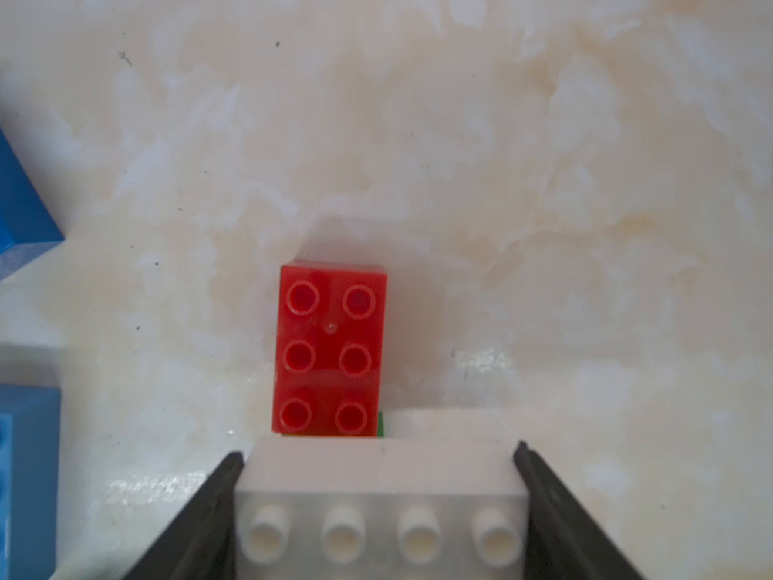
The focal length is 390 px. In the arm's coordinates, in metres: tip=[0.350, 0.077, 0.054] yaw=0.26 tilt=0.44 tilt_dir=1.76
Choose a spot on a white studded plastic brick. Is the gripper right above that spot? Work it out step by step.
White studded plastic brick: pixel (379, 503)
Spot straight below the gripper: (382, 484)
Offset right in the picture ~ -0.001 m
Offset up in the picture ~ 0.007 m (as if seen from straight overhead; perspective puts the point's pixel below the landing spot)
Picture right, in the arm's axes = (cos(yaw), sin(yaw)) = (cos(0.26), sin(0.26)) = (0.966, 0.257)
Picture up, in the arm's axes = (-sin(yaw), cos(yaw)) = (-0.257, 0.966)
Move = offset right * picture right + offset up * picture up = -0.001 * (0.966, 0.257) + 0.007 * (-0.257, 0.966) = (-0.003, 0.007) m
Target = tip + move = (0.350, 0.077) + (-0.003, 0.007) = (0.347, 0.084) m
Distance to move = sqrt((-0.003)**2 + 0.007**2) = 0.008 m
Lined up (within 0.02 m)? 0.008 < 0.02, so yes
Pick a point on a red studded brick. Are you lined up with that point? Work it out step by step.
Red studded brick: pixel (333, 351)
Spot straight below the gripper: (382, 484)
Offset right in the picture ~ -0.014 m
Offset up in the picture ~ 0.024 m
Picture right, in the arm's axes = (cos(yaw), sin(yaw)) = (cos(0.26), sin(0.26)) = (0.966, 0.257)
Picture up, in the arm's axes = (-sin(yaw), cos(yaw)) = (-0.257, 0.966)
Move = offset right * picture right + offset up * picture up = -0.014 * (0.966, 0.257) + 0.024 * (-0.257, 0.966) = (-0.020, 0.020) m
Target = tip + move = (0.350, 0.077) + (-0.020, 0.020) = (0.330, 0.097) m
Distance to move = sqrt((-0.020)**2 + 0.020**2) = 0.028 m
Lined up (within 0.02 m)? 0.028 >= 0.02, so no
